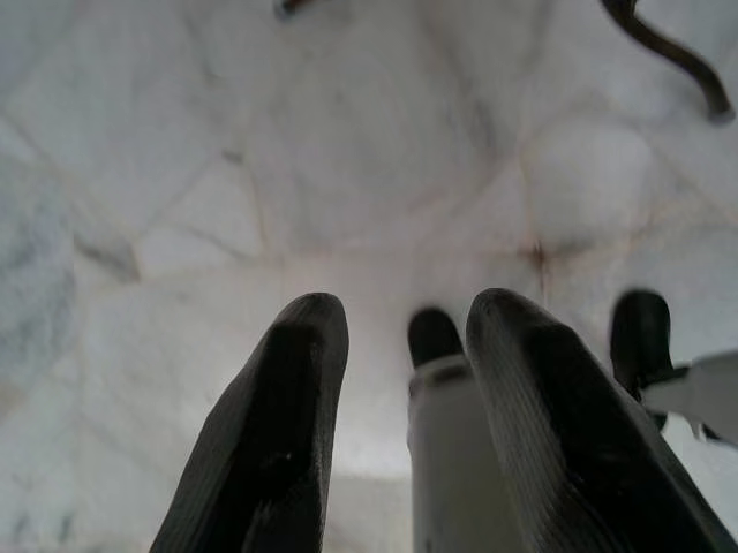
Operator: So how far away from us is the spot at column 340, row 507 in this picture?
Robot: 67.6 cm
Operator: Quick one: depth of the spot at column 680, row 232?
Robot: 63.9 cm
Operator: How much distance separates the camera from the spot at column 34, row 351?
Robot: 72.2 cm
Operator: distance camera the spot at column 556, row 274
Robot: 65.3 cm
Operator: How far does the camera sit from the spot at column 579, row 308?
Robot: 64.8 cm
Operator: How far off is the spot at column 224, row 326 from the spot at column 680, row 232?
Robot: 65.9 cm
